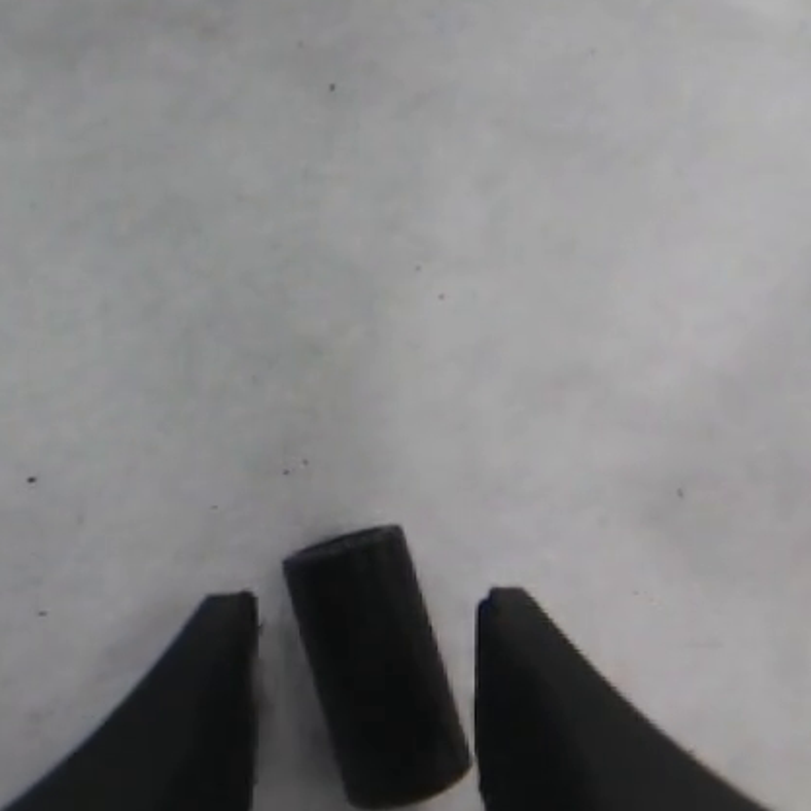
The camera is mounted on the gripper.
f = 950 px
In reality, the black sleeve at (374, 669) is 1.7 centimetres wide.
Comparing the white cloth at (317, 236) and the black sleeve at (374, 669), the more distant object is the white cloth.
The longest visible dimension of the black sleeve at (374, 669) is 3.4 centimetres.
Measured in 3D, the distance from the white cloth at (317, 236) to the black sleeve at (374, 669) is 6.2 centimetres.
